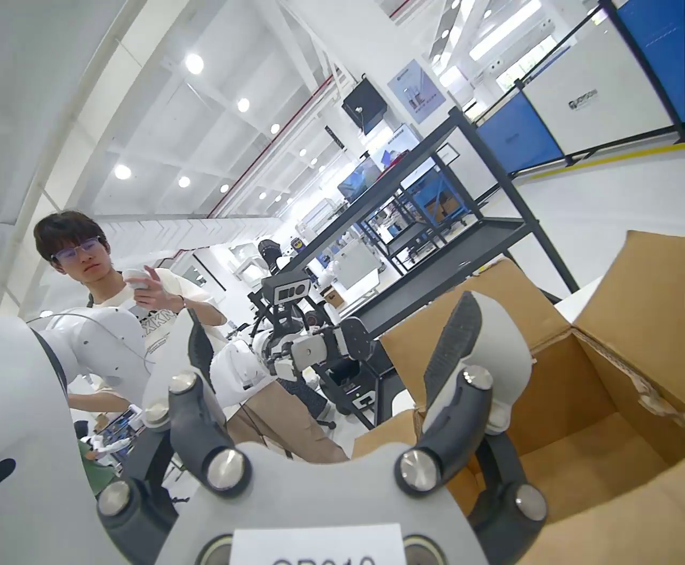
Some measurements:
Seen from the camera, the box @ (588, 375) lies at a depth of 31 cm.
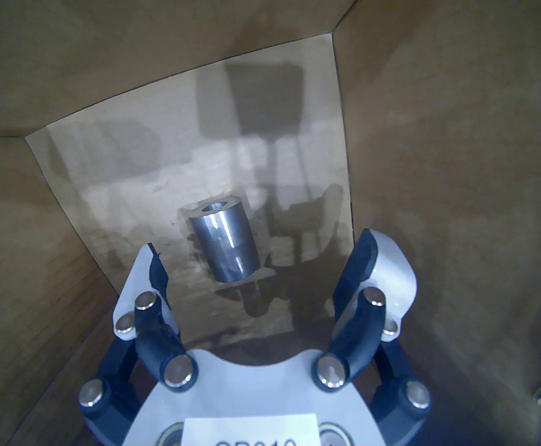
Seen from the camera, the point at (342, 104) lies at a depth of 14 cm.
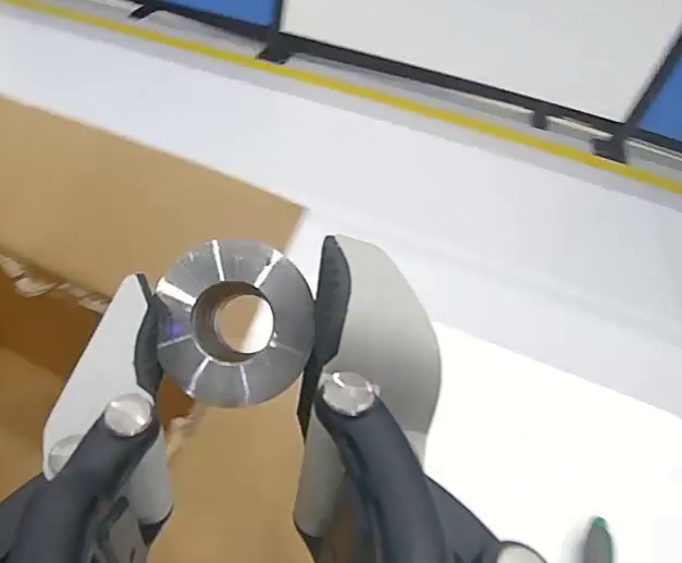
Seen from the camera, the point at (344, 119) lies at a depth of 211 cm.
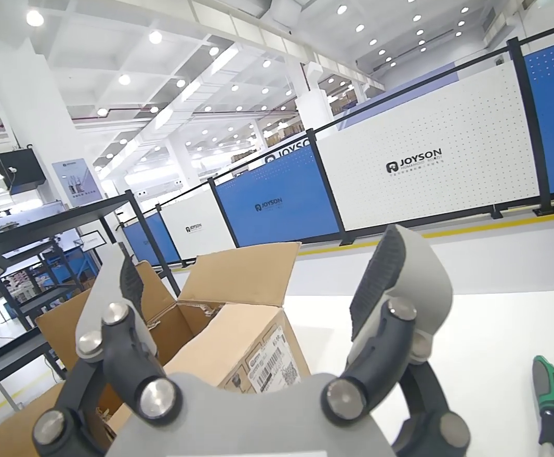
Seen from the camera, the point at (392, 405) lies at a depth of 34 cm.
